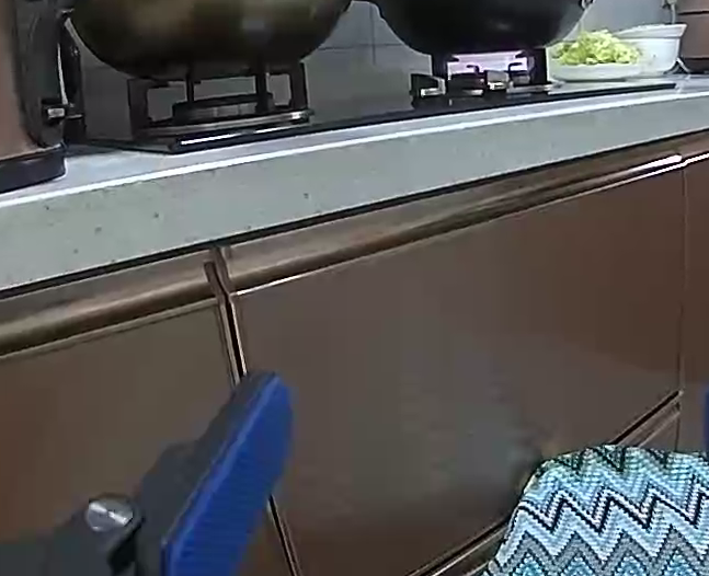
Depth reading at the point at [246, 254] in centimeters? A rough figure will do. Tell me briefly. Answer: Maybe 42 cm.
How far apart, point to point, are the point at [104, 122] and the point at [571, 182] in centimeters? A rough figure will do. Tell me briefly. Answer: ~61 cm
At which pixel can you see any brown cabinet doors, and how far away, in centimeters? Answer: [445, 357], 54 cm
